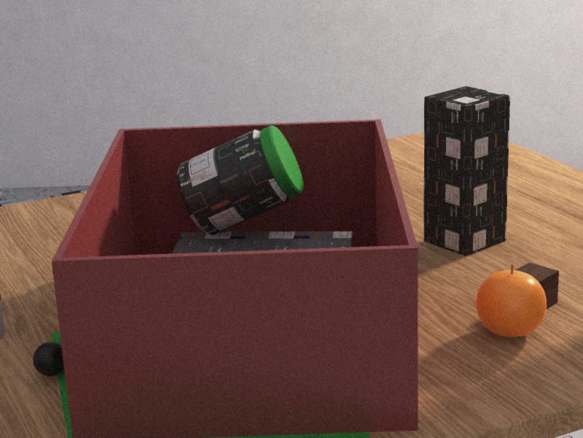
The ball at [49, 358] is how far from the camera?
a) 0.3 m
b) 0.6 m
c) 1.1 m
Answer:
c
The point at [28, 98] is how far from the camera?
a) 3.8 m
b) 1.8 m
Answer:
a
The box at [466, 168] is how far from the camera?
a) 0.7 m
b) 1.3 m
Answer:
b
The jar at [239, 179] is how far from the camera?
a) 2.0 m
b) 3.4 m
c) 1.2 m
Answer:
c
The point at [452, 44] is how far from the camera?
a) 3.7 m
b) 7.2 m
Answer:
a
The point at [439, 304] is how far from the camera?
a) 2.1 m
b) 1.2 m
Answer:
b
